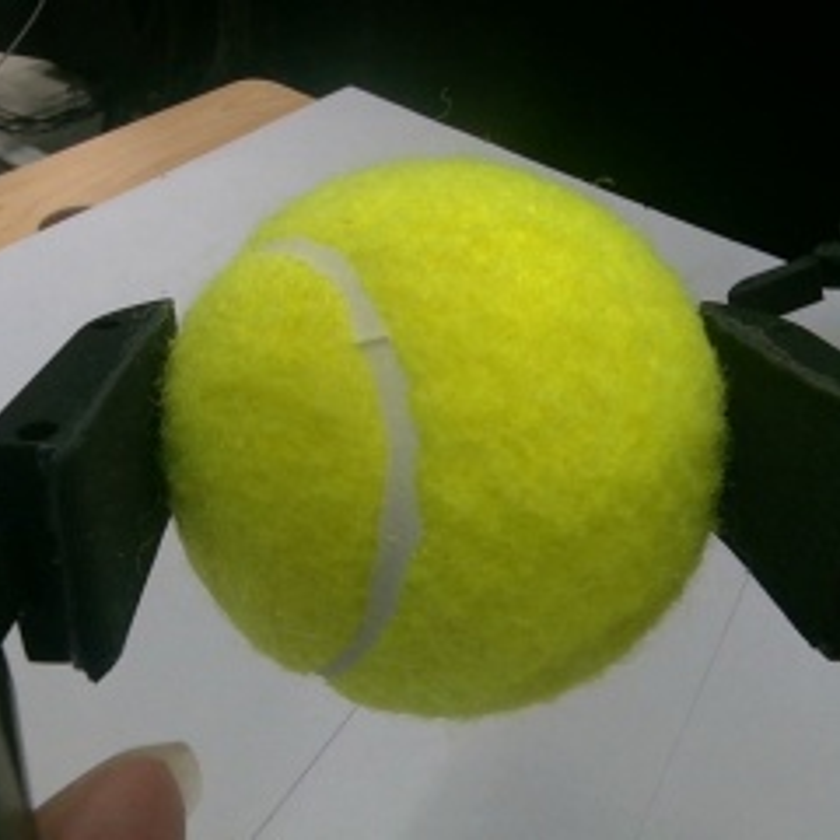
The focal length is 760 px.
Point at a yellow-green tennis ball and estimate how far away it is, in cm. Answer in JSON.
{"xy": [442, 411], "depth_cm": 8.1}
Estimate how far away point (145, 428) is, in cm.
9.6
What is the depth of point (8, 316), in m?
0.37
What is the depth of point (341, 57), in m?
1.51
